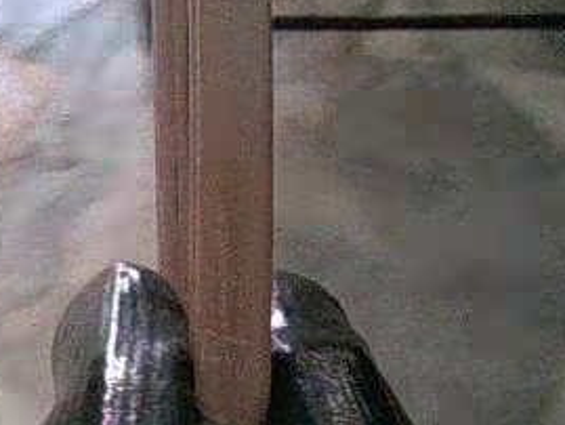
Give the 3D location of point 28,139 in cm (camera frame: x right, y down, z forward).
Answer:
(-27.7, -8.0, 90.7)

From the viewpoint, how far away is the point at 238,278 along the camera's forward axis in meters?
0.070

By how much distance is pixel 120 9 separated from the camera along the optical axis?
3.359 ft

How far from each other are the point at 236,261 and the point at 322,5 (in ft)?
3.294

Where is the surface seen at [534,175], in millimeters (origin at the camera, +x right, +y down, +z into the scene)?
(253, -36, 932)

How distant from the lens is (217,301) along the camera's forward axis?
2.75 inches

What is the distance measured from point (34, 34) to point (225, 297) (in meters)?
0.992

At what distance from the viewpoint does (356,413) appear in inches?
2.64

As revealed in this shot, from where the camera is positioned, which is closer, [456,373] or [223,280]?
[223,280]

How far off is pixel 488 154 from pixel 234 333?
89.8cm

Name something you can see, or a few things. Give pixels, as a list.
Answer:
- pale pink hanger (225, 68)

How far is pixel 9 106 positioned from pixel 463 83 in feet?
1.648

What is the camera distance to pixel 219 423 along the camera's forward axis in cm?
6.9

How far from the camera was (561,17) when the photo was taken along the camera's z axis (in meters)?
1.044

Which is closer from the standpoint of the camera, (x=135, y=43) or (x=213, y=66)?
(x=213, y=66)

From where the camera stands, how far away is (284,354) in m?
0.072

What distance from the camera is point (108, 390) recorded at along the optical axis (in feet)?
0.213
